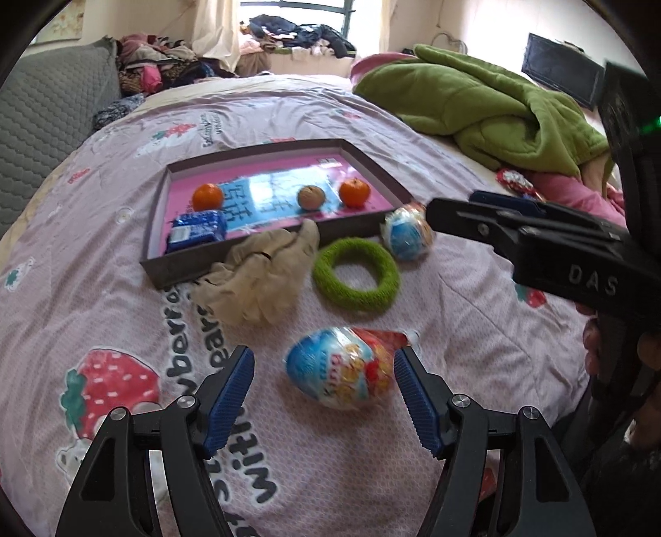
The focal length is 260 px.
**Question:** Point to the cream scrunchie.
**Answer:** (258, 277)

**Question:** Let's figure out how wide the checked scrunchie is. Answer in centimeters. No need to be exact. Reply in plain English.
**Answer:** I can't tell, because I don't see any checked scrunchie.

